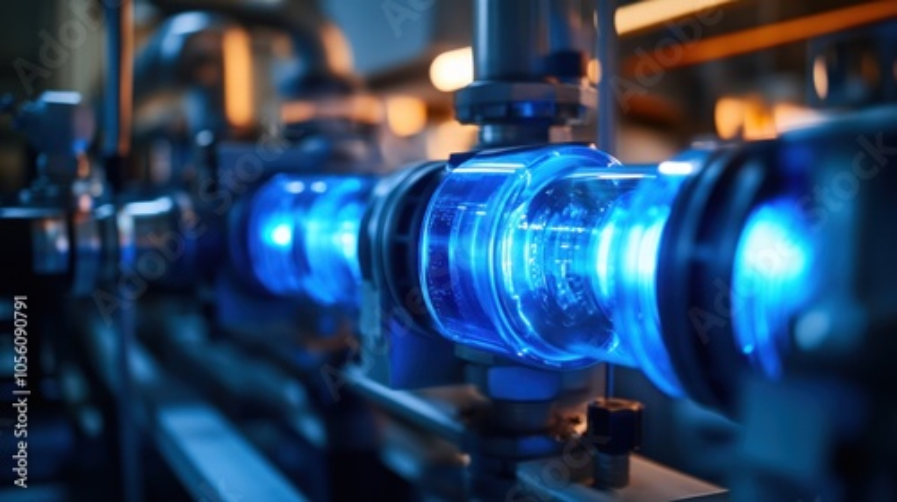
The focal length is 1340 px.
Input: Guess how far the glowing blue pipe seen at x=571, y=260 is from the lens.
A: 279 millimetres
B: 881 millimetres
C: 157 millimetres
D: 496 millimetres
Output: B
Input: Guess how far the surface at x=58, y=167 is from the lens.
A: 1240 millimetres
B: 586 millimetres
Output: A
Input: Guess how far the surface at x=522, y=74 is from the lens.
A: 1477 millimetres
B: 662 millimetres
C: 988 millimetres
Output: C
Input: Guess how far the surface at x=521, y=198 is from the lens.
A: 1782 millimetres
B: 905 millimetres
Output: B
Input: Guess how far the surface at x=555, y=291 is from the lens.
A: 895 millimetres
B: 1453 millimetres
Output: A
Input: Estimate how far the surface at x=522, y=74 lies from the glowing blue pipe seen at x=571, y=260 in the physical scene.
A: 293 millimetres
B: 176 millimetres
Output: B
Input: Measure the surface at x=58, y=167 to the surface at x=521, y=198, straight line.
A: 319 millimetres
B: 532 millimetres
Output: B
